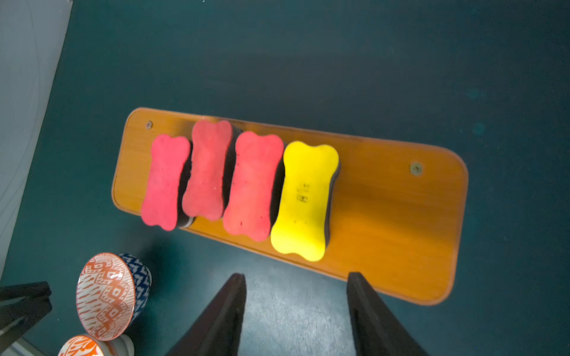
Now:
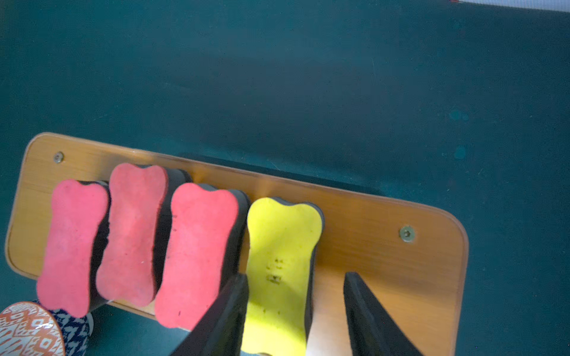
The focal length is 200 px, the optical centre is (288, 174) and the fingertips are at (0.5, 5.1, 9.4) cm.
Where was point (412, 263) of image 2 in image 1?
[420, 191]
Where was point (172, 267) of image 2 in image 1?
[236, 191]
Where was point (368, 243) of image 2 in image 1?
[383, 177]
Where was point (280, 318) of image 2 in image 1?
[306, 227]
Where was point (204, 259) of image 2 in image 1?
[259, 184]
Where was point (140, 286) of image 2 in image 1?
[213, 205]
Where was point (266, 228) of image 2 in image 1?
[297, 162]
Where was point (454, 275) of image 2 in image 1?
[456, 200]
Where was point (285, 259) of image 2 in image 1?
[311, 184]
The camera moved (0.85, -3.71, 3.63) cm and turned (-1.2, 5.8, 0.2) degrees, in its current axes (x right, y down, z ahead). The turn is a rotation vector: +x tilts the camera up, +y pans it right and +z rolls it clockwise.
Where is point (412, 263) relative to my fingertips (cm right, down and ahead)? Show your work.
In image 1: (420, 191)
Lens distortion: small
Without the rotation = (420, 191) rotated by (1.2, -5.8, -0.2) degrees = (393, 186)
Disparity in y = 186 - 263 = -77 px
Pixels from centre = 186 - 174 = 12 px
Depth = (focal length * move down - pixels from centre * move ahead) / disparity = (200 * (-3.71) - 12 * 3.63) / (-77) = (-742 - 43.56) / (-77) = -785.56 / (-77) = 10.2 cm
Right of the camera: about 6.3 cm
Down from the camera: about 4.2 cm
From the fingertips = (right, down, depth) - fingertips = (6.3, 4.2, 10.2) - (0.5, 5.1, 9.4) = (5.8, -0.9, 0.8) cm
Between the fingers? no
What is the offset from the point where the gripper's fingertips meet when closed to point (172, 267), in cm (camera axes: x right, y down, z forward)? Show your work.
In image 1: (236, 191)
Lens distortion: small
Without the rotation = (236, 191) rotated by (1.2, -5.8, -0.2) degrees = (214, 187)
Disparity in y = 187 - 267 = -80 px
Pixels from centre = 187 - 174 = 13 px
Depth = (focal length * move down - pixels from centre * move ahead) / disparity = (200 * (-3.71) - 13 * 3.63) / (-80) = (-742 - 47.19) / (-80) = -789.19 / (-80) = 9.9 cm
Right of the camera: about -5.8 cm
Down from the camera: about 4.3 cm
From the fingertips = (right, down, depth) - fingertips = (-5.8, 4.3, 9.9) - (0.5, 5.1, 9.4) = (-6.3, -0.8, 0.5) cm
Between the fingers? no
